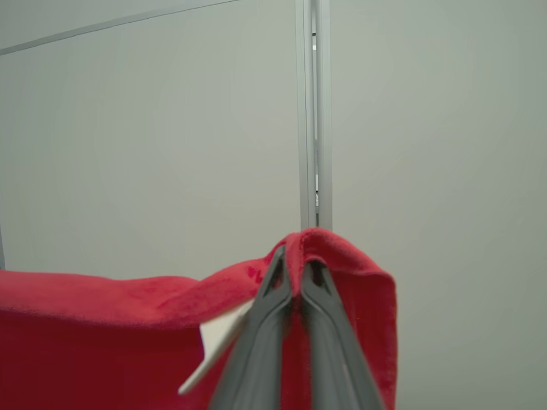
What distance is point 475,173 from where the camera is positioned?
1.789 feet

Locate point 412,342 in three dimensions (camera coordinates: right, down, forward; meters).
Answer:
(0.306, 0.305, 0.578)

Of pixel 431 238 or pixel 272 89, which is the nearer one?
pixel 431 238

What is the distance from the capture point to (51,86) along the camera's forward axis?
2.820 ft

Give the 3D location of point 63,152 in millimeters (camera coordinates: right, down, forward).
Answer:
(-603, -148, 851)

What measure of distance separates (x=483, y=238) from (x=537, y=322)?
20.2cm

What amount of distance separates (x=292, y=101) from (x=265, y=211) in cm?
25.8

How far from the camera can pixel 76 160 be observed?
0.838m

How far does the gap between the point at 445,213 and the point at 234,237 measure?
0.482 metres

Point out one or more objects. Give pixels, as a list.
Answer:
- red hem (72, 336)

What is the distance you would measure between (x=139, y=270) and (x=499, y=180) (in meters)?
0.890

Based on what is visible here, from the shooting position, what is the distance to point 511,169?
524mm

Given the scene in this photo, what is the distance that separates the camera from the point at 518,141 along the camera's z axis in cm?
52.1

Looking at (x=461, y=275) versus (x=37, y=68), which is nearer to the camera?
(x=461, y=275)

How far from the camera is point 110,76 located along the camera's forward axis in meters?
0.797

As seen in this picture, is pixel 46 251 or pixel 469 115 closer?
pixel 469 115

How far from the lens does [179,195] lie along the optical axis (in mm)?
745

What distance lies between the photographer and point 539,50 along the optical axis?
1.669ft
